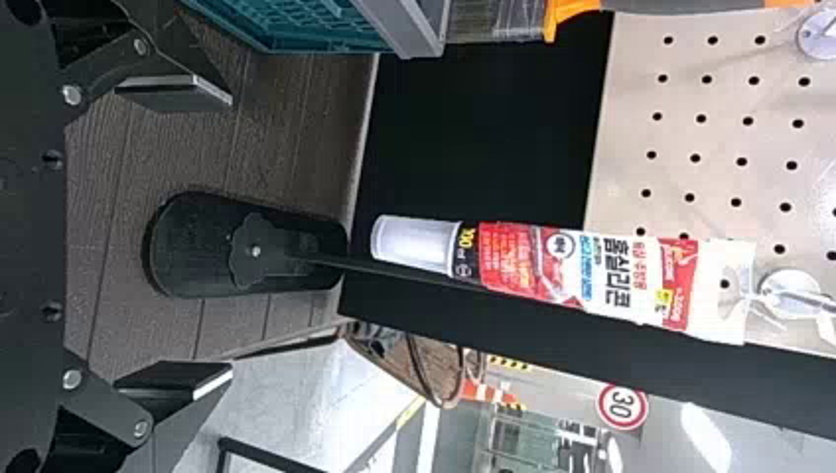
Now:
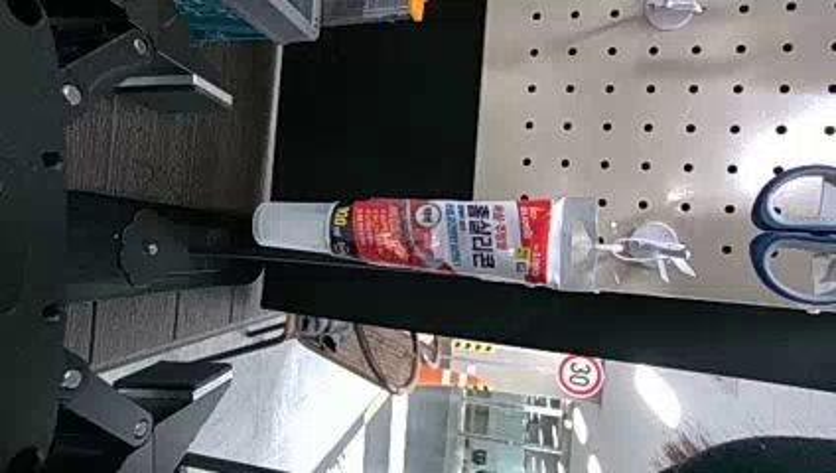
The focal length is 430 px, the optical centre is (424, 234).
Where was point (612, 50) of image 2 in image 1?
[754, 79]
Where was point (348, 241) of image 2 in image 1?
[471, 264]
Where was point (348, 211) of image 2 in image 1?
[473, 233]
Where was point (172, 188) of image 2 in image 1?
[275, 191]
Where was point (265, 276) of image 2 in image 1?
[343, 284]
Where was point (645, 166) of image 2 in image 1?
[785, 207]
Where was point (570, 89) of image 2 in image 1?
[701, 119]
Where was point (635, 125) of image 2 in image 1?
[776, 161]
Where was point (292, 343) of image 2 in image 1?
[339, 344]
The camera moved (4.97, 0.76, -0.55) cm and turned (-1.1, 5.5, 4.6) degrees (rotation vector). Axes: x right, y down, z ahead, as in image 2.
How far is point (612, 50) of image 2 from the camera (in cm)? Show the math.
Match in image 1: (754, 79)
Lens distortion: small
With the camera's turn undone = (754, 79) rotated by (1.1, -5.5, -4.6) degrees = (682, 57)
Parallax in x = 682 - 612 = 70 px
Pixels from centre = 682 - 424 = 258 px
Depth = (focal length * move right - pixels from centre * move ahead) / parallax = (430 * 4.97 - 258 * (-0.55)) / 70 = (2137.1 - (-141.9)) / 70 = 2279 / 70 = 32.6 cm
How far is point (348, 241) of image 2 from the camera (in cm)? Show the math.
Match in image 1: (471, 264)
Lens distortion: small
With the camera's turn undone = (471, 264) rotated by (1.1, -5.5, -4.6) degrees = (431, 253)
Parallax in x = 431 - 348 = 83 px
Pixels from centre = 431 - 424 = 7 px
Depth = (focal length * move right - pixels from centre * move ahead) / parallax = (430 * 4.97 - 7 * (-0.55)) / 83 = (2137.1 - (-3.85)) / 83 = 2140.95 / 83 = 25.8 cm
